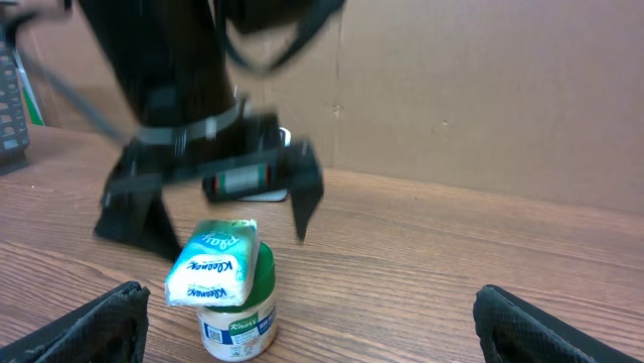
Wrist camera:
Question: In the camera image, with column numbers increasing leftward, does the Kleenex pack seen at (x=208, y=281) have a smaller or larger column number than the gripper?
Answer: Larger.

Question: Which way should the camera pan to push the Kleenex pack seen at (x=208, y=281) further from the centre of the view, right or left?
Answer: Right.

